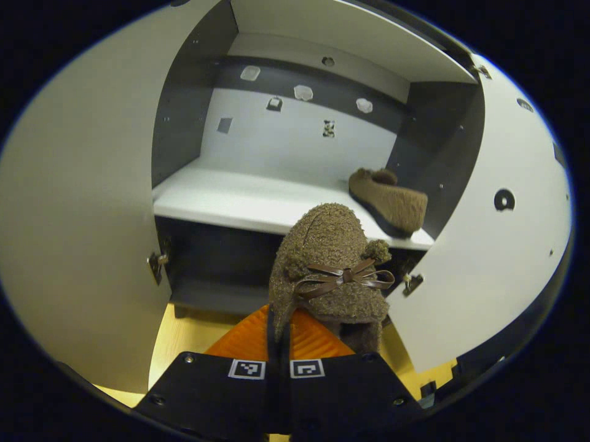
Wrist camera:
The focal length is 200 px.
Input: Depth of the brown fuzzy slipper at (330, 264) from the viewer?
Output: Approximately 136 millimeters
Input: What distance is the point at (213, 307) from the camera at?
Output: Approximately 281 millimeters
Input: Distance of the point at (139, 172) from the lens?
Output: Approximately 146 millimeters
Input: quick q: the point at (331, 234) under 100 millimeters from the cam? True or false?
Output: False
Input: Depth reading at the point at (251, 130)?
Output: Approximately 403 millimeters
Input: Estimate how far from the lens the point at (260, 113) is.
Output: Approximately 381 millimeters
